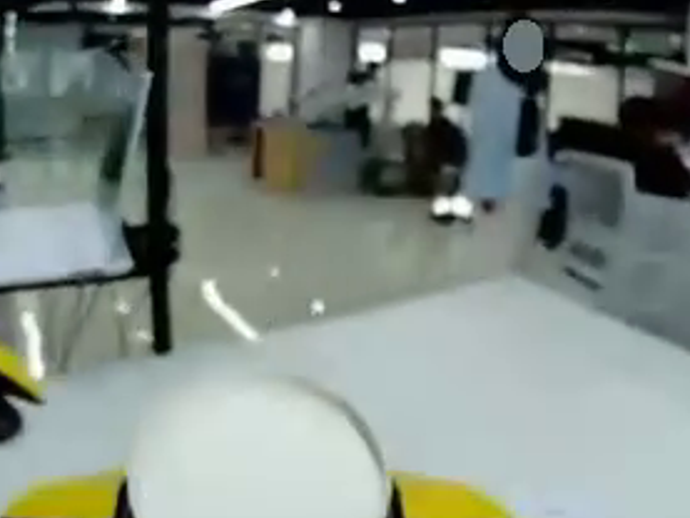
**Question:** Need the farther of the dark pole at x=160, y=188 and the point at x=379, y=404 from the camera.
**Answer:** the dark pole at x=160, y=188

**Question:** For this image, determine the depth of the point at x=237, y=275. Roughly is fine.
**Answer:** 130 inches

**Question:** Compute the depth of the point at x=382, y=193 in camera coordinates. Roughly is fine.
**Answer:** 209 inches

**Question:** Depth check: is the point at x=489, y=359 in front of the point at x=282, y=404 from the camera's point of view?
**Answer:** no

